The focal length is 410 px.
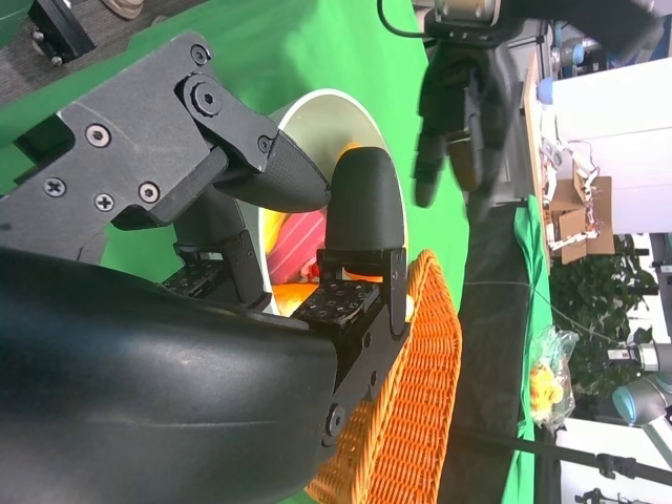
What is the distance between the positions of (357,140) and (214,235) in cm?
20.9

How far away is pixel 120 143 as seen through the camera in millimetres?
87

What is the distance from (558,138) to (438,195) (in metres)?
1.933

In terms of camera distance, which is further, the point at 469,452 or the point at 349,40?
the point at 469,452

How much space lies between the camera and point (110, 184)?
86mm

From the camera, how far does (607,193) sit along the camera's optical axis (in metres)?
2.274

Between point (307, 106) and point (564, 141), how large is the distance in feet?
8.076

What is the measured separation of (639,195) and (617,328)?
229.5 centimetres

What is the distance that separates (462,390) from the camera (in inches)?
39.16

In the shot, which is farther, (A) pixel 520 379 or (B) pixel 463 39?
(A) pixel 520 379

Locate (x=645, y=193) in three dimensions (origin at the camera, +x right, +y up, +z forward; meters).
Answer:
(1.762, 0.333, 2.338)

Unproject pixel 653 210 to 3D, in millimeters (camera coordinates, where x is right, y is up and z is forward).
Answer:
(1851, 240, 2389)

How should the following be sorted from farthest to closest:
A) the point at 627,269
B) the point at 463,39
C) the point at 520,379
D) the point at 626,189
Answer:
the point at 627,269 > the point at 626,189 > the point at 520,379 > the point at 463,39

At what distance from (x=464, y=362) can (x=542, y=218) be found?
4.597 ft

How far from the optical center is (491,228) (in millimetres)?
1305

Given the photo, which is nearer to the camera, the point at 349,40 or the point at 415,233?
the point at 349,40

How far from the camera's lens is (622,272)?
159.84 inches

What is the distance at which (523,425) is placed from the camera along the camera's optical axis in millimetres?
928

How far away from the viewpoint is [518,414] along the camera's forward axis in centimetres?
91.5

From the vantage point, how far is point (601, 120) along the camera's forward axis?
2176 millimetres

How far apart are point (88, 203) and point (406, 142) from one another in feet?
1.919

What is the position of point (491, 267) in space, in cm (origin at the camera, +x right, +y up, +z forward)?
(44.5, -4.8, 120.4)

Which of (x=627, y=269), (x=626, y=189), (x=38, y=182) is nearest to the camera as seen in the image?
(x=38, y=182)
